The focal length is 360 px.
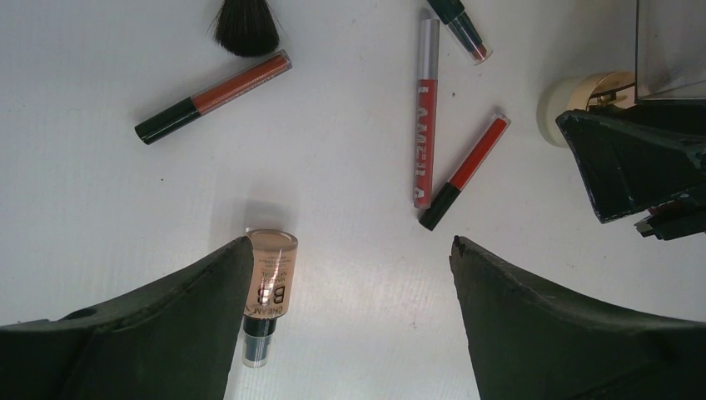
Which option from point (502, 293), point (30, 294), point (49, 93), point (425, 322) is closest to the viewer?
point (502, 293)

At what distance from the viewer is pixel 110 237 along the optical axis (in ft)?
0.774

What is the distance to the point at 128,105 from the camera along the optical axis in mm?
221

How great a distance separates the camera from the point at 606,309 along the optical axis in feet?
0.244

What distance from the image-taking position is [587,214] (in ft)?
1.056

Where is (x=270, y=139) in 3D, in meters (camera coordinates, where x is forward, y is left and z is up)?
(0.245, 0.057, 0.042)

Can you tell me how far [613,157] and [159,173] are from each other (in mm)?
302

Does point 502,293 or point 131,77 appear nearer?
point 502,293

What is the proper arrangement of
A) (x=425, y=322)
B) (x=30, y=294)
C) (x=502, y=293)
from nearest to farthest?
(x=502, y=293) < (x=30, y=294) < (x=425, y=322)

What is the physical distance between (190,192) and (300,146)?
0.081 metres

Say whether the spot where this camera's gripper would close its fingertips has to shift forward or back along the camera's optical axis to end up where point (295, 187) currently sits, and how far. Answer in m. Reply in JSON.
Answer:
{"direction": "forward", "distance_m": 0.107}

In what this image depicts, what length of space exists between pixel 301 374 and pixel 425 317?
4.46 inches

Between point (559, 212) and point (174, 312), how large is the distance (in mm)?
322

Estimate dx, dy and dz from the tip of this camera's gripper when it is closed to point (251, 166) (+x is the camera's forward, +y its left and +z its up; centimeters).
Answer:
(9.7, 7.0, 4.2)

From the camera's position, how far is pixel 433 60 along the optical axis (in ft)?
0.814

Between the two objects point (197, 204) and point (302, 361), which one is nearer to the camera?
point (197, 204)

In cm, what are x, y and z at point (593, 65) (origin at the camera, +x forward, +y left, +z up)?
(28.9, -19.5, 11.1)

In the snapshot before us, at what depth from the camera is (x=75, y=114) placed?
0.215 m

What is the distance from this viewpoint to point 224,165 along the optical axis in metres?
0.242

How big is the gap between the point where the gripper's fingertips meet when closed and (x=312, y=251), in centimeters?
12.6

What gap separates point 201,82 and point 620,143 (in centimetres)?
27.5

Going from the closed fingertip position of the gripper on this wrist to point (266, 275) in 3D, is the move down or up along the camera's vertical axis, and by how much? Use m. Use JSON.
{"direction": "down", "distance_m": 0.030}

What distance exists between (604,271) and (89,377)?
40.3 cm

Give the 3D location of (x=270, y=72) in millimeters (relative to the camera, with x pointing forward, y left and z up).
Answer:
(226, 54, 82)

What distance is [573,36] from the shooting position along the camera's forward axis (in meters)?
0.279

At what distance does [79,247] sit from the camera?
9.17 inches

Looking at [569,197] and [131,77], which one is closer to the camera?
[131,77]
